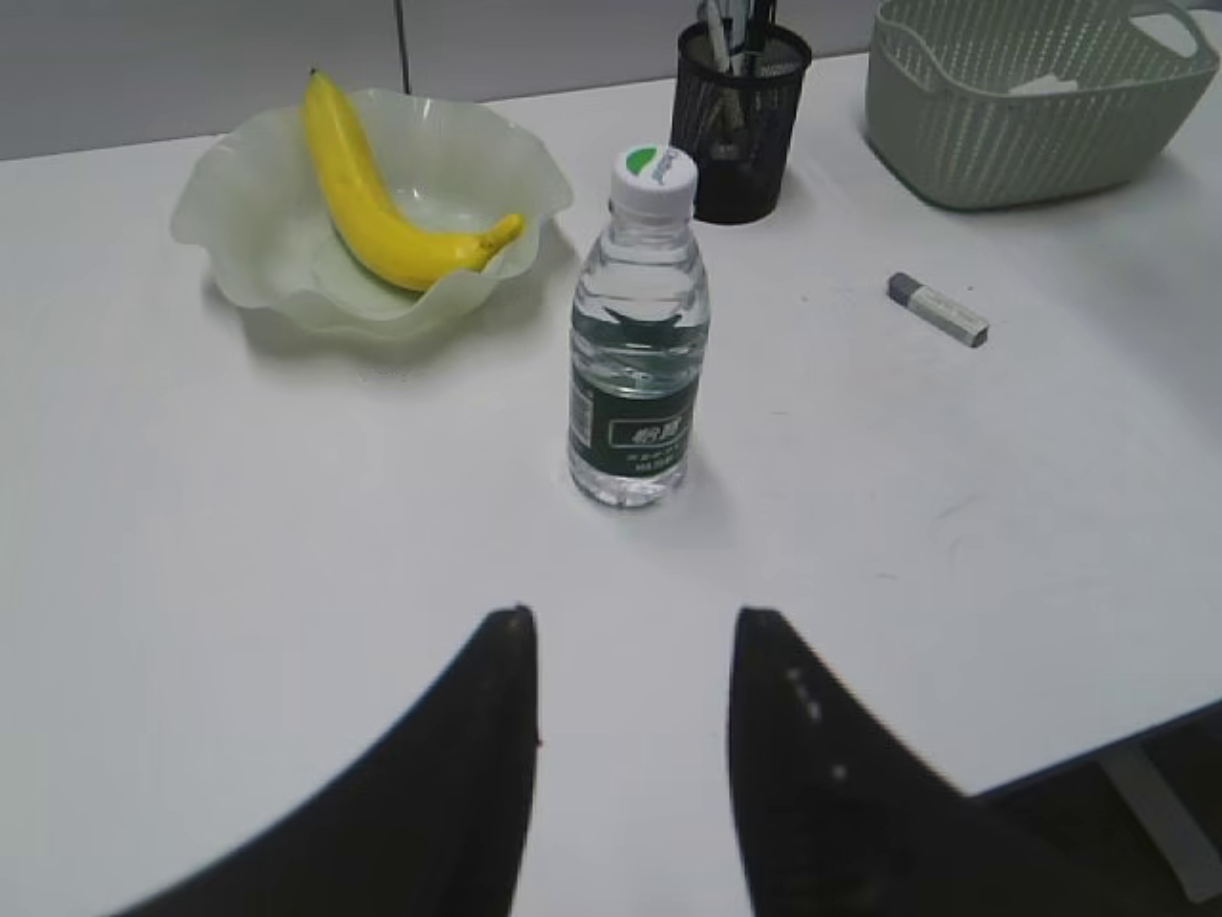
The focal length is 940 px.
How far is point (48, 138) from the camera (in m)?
0.624
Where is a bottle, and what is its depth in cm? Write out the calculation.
Position in the image: (640, 342)
Opposite edges: (569, 325), (709, 329)
Size in the image = sqrt((709 - 569)**2 + (329 - 325)**2) = 140 px
Real size ~ 5.7 cm
Distance from the camera = focal length * real size / size in the image = 940 * 5.7 / 140 = 38.3 cm
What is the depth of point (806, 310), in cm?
55.9
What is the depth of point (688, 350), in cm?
38.4
